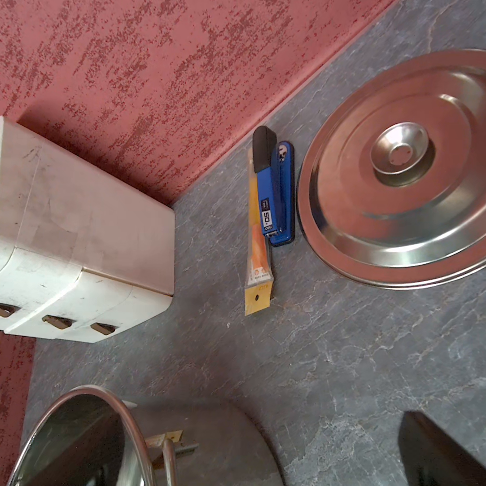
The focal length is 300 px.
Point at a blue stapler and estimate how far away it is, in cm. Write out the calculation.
Position in the image: (272, 155)
Edges: (272, 131), (276, 246)
Size in pixels = sqrt((276 - 272)**2 + (246 - 131)**2) = 115 px
Physical size ~ 14.8 cm
Depth = focal length * physical size / size in pixels = 300 * 14.8 / 115 = 38.6 cm
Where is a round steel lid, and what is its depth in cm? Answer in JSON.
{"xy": [434, 172], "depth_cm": 30.0}
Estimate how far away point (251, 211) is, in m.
0.44
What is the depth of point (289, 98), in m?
0.49
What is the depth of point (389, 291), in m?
0.31
